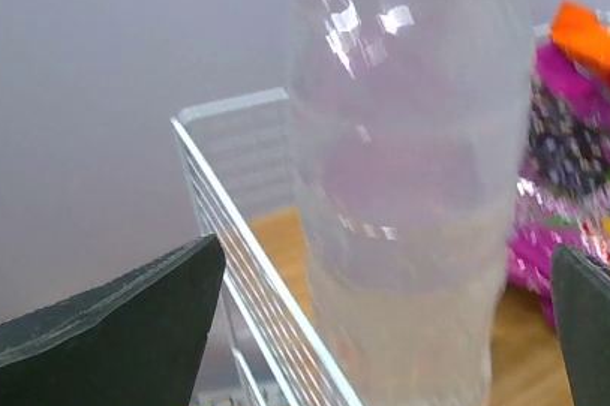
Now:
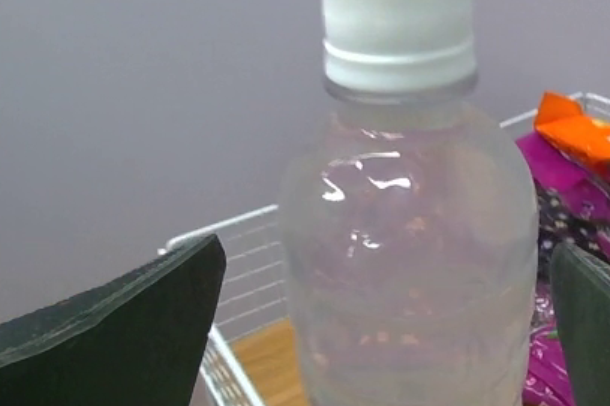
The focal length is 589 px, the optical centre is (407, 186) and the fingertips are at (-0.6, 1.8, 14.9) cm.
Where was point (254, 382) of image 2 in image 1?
[267, 254]
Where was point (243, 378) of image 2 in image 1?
[258, 251]
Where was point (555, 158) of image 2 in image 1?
[567, 69]
